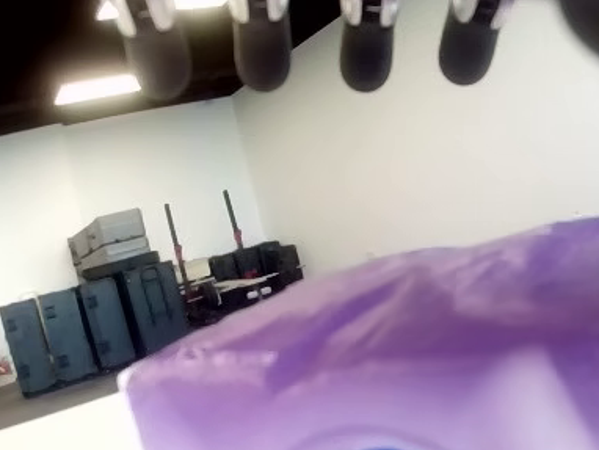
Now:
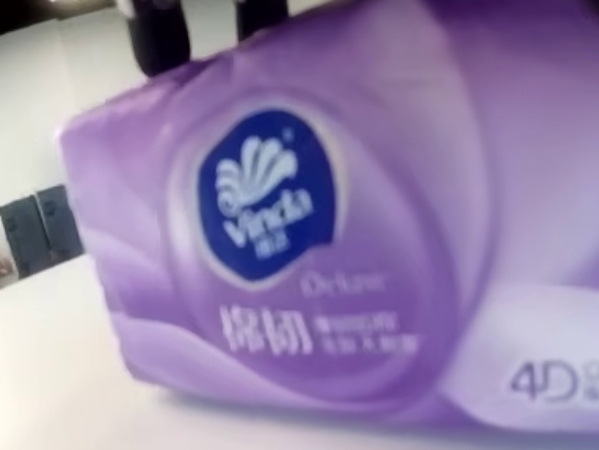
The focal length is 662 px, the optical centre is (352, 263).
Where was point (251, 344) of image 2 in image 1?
out of view
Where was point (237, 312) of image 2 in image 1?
out of view
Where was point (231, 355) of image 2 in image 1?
out of view
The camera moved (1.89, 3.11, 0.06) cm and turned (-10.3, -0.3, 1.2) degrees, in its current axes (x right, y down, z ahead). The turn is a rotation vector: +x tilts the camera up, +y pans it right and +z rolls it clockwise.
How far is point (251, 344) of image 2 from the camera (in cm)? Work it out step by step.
In image 1: out of view, so can't triangulate
Depth by eye ≈ 11.6 cm
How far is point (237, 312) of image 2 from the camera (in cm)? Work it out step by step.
In image 1: out of view, so can't triangulate
Depth by eye ≈ 11.5 cm
